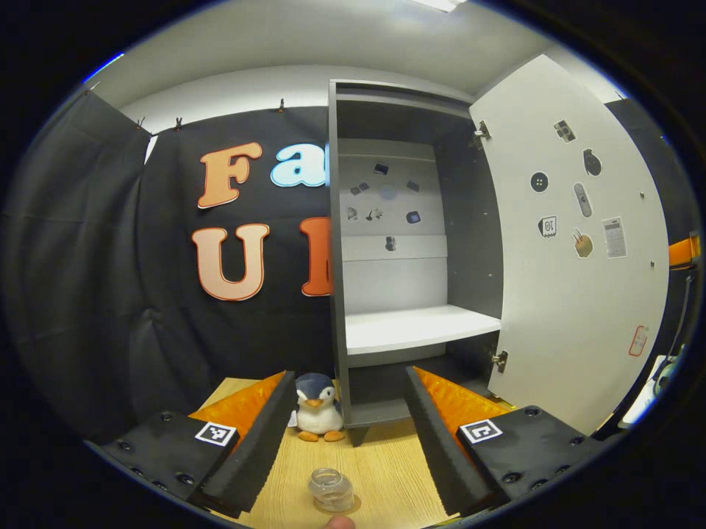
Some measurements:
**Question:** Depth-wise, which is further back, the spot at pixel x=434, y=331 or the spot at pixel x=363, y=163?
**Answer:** The more distant is the spot at pixel x=363, y=163.

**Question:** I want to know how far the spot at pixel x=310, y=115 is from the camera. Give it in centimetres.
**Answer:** Around 89.2 cm.

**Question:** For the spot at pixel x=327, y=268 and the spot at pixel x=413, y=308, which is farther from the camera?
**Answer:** The spot at pixel x=327, y=268.

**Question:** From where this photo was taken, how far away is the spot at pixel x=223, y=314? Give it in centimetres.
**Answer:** The camera is 78.5 cm from the spot at pixel x=223, y=314.

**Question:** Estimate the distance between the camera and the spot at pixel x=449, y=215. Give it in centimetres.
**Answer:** About 68.7 cm.

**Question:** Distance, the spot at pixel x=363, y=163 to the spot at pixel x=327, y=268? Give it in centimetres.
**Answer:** Around 42.4 cm.

